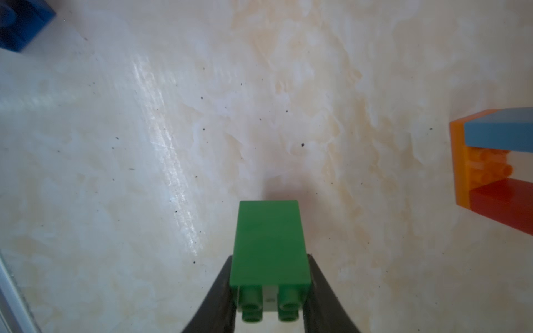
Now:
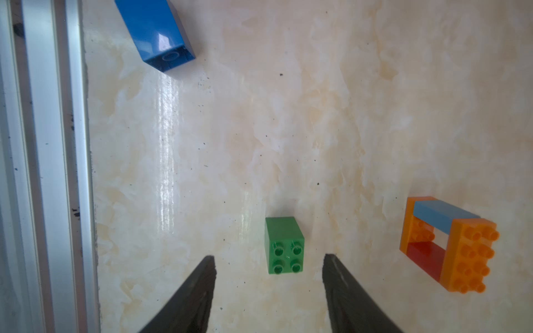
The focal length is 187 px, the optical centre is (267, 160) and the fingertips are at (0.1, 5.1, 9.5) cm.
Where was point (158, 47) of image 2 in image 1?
out of view
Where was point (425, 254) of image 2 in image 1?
[502, 199]
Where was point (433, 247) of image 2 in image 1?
[513, 185]
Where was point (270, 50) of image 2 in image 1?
out of view
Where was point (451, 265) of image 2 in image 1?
out of view
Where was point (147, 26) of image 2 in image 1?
out of view
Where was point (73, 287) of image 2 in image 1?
out of view
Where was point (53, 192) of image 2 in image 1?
out of view
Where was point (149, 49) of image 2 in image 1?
out of view
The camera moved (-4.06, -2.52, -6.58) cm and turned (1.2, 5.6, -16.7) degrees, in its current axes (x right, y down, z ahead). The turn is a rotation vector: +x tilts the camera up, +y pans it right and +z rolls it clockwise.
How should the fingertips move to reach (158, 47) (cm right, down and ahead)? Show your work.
Match in image 1: out of view, so can't triangulate
Depth ≈ 13.1 cm
Right of the camera ≈ -7.7 cm
Down from the camera ≈ -7.4 cm
Offset = (right, down, depth) - fingertips = (-7.7, -7.4, 13.1) - (0.1, 5.1, 9.5) = (-7.8, -12.5, 3.6) cm
Between the fingers? no
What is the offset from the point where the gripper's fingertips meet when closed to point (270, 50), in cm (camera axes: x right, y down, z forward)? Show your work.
Match in image 1: out of view, so can't triangulate
Depth ≈ 16.9 cm
Right of the camera ≈ 0.3 cm
Down from the camera ≈ -9.3 cm
Offset = (right, down, depth) - fingertips = (0.3, -9.3, 16.9) - (0.1, 5.1, 9.5) = (0.2, -14.4, 7.4) cm
Between the fingers? no
